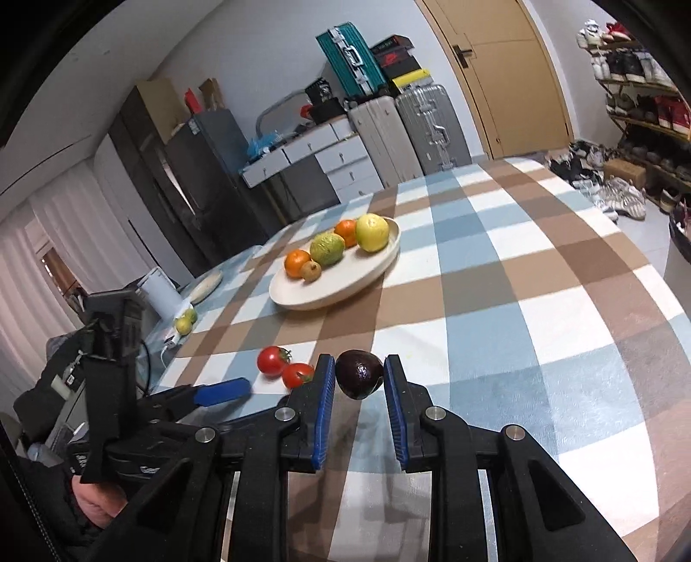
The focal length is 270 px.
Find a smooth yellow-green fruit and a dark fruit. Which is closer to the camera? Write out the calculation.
Smooth yellow-green fruit: at (370, 227), depth ≈ 33.1 cm
Dark fruit: at (358, 369), depth ≈ 12.2 cm
Compare the depths: 12.2 < 33.1
Answer: dark fruit
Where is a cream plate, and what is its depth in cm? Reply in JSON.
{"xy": [205, 287], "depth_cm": 94.1}
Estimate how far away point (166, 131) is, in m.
1.62
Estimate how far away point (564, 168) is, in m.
1.07
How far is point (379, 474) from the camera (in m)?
0.14
